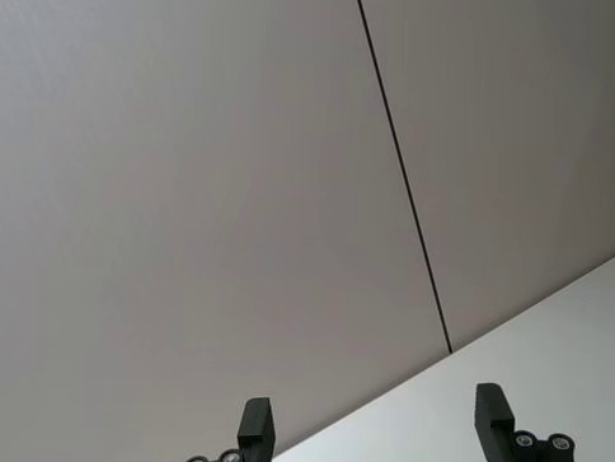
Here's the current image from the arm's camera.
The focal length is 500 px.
what is distance of the spot at pixel (x=179, y=168) to the camera
Reply in plain English. Answer: Around 461 millimeters.
Work out which of the spot at pixel (x=50, y=96) and the spot at pixel (x=585, y=344) is closer to the camera. Reply in plain English. Answer: The spot at pixel (x=50, y=96) sits closer.
Along the viewing direction, how far away is the spot at pixel (x=287, y=297)? Reply in plain English. Answer: Around 517 millimeters.
Hey, which is nearer the camera, the spot at pixel (x=591, y=222) or the spot at pixel (x=60, y=331)? Reply in plain English. Answer: The spot at pixel (x=60, y=331), it seems.
What depth does the camera see the spot at pixel (x=48, y=290) at? Reply in plain English. Answer: Estimated at 438 millimeters.
